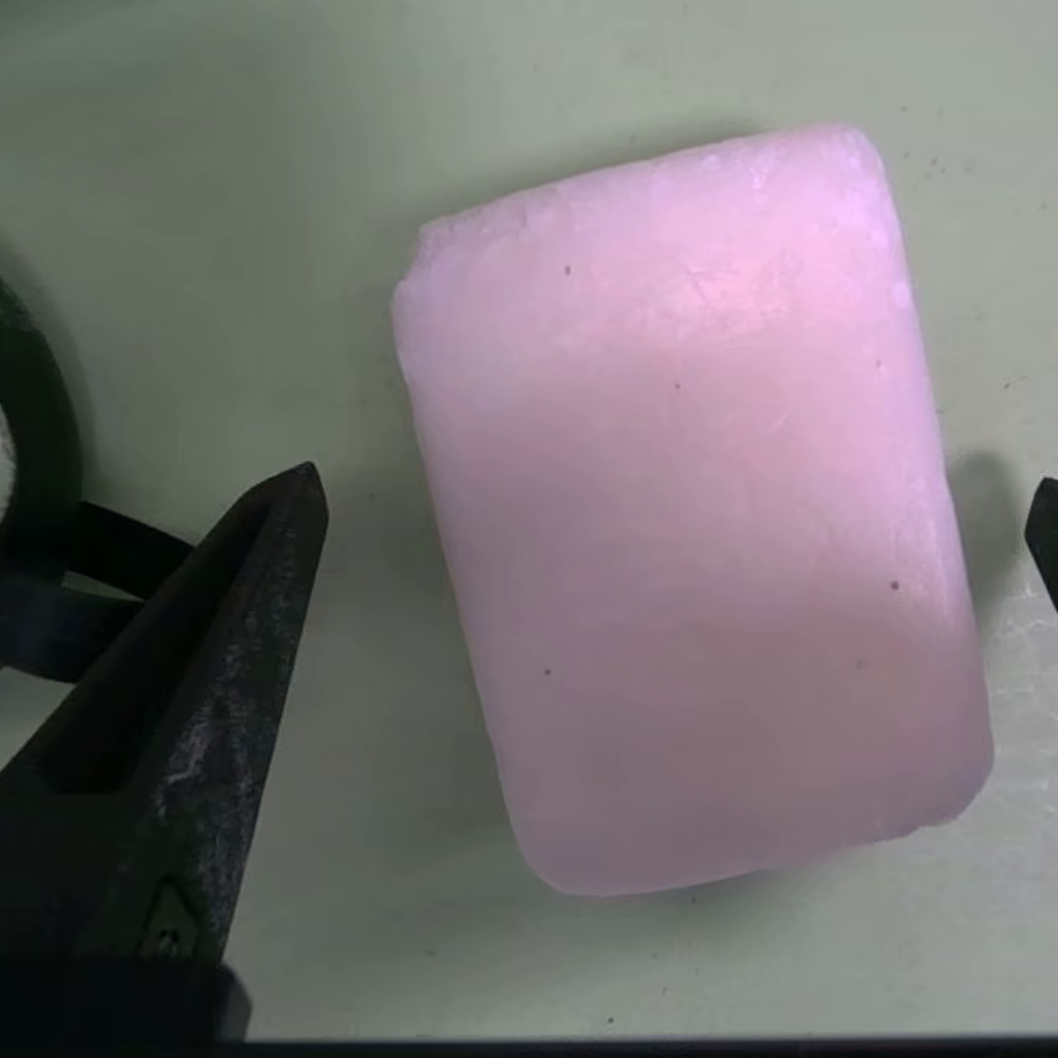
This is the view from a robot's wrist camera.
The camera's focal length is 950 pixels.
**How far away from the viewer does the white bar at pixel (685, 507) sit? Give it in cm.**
about 10.7 cm

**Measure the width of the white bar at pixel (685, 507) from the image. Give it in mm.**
about 58 mm

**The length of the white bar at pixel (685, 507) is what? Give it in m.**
about 0.083 m

